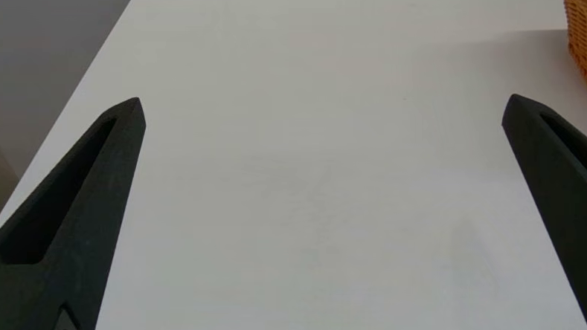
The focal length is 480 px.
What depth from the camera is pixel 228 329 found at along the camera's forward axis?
30.2cm

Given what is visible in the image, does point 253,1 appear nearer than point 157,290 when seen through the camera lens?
No

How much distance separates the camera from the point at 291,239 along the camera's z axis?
0.349 m

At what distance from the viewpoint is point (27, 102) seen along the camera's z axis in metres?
0.906

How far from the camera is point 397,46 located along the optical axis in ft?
1.724

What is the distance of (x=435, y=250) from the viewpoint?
0.335 m

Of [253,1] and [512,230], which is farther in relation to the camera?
[253,1]

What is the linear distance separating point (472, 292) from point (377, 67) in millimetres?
264

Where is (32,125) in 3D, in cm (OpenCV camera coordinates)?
(-51.9, -8.0, 94.7)

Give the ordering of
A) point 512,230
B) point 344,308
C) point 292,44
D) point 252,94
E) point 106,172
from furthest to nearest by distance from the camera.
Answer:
point 292,44, point 252,94, point 512,230, point 344,308, point 106,172

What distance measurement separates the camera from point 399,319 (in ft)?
0.988

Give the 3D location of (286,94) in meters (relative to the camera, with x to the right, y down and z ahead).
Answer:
(-0.007, -0.070, 0.472)

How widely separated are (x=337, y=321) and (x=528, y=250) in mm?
142

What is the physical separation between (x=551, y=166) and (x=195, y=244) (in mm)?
282

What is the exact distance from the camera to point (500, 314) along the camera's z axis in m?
0.300

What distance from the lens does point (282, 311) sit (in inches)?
12.18

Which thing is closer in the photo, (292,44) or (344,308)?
(344,308)

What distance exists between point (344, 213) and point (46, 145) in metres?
0.274

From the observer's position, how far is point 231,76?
0.498 m

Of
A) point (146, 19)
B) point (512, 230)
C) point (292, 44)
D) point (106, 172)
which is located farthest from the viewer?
point (146, 19)

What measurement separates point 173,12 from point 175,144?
263 millimetres

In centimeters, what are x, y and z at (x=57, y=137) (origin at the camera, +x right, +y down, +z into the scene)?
(-21.6, -2.5, 43.7)

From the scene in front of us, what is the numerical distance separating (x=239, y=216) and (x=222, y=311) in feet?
0.252
